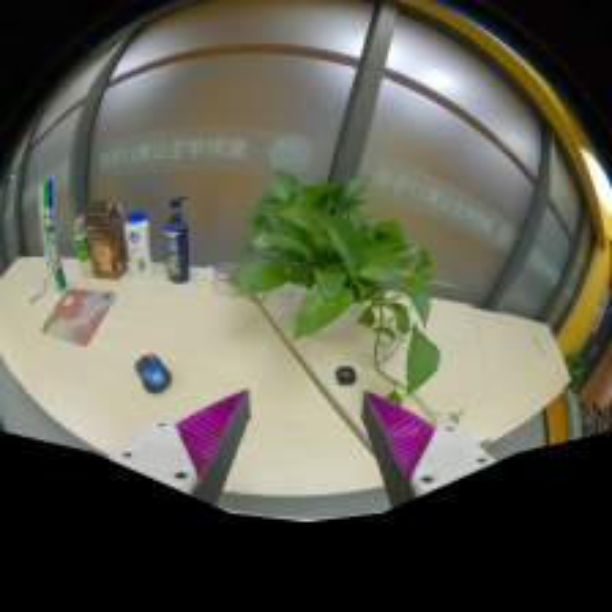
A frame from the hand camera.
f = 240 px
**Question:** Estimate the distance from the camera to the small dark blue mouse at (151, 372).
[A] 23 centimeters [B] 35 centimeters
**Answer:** [B] 35 centimeters

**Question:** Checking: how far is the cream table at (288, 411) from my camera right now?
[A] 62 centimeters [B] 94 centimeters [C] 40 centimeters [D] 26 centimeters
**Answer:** [C] 40 centimeters

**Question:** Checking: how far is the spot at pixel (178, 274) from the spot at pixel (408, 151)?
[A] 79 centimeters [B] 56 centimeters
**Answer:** [A] 79 centimeters

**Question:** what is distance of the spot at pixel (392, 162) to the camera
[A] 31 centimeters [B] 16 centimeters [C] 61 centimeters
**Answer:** [C] 61 centimeters

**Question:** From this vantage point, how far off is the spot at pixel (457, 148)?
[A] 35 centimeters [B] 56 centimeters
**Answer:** [B] 56 centimeters

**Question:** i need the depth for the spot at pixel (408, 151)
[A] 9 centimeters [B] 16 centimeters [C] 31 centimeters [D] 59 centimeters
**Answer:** [D] 59 centimeters

